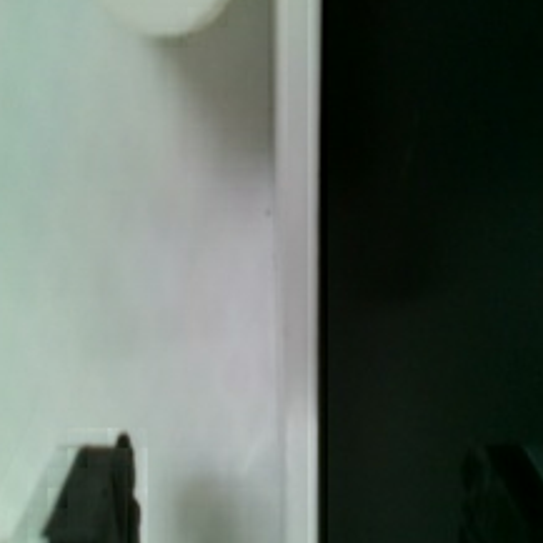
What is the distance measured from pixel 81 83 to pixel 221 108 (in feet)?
0.10

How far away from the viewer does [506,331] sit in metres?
0.11

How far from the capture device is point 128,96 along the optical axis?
89 mm

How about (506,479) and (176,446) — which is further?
(176,446)

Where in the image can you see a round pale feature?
(168, 8)

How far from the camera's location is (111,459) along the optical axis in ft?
0.24

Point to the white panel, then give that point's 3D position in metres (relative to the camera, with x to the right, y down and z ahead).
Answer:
(138,263), at (-0.033, -0.001, 0.097)

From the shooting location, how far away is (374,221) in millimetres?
99

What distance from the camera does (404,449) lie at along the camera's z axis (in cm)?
11.2

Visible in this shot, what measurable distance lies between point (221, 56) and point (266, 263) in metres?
0.03

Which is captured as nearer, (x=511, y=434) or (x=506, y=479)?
(x=506, y=479)

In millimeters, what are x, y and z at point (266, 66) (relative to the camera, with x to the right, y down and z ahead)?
(-1, -26, 90)

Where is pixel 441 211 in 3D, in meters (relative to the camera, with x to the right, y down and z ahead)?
(0.043, -0.009, 0.100)

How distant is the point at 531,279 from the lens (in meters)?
0.10

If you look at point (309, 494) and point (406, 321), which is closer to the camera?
point (309, 494)

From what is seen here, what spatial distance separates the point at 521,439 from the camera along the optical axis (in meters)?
0.11

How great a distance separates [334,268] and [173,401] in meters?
0.05

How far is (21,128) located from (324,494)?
0.305 ft

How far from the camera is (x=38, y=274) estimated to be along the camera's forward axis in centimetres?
9.7
